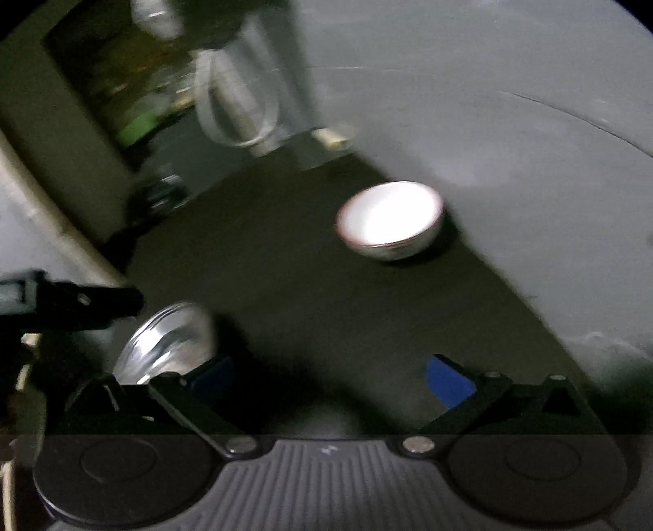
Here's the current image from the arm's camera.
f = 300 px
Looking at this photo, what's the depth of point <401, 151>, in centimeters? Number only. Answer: 28.0
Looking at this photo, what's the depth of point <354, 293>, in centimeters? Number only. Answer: 25.6
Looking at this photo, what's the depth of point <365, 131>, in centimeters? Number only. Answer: 34.0
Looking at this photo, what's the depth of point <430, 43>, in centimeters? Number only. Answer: 13.1
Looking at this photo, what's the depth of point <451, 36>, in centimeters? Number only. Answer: 11.1
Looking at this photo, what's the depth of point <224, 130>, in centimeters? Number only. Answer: 105.7
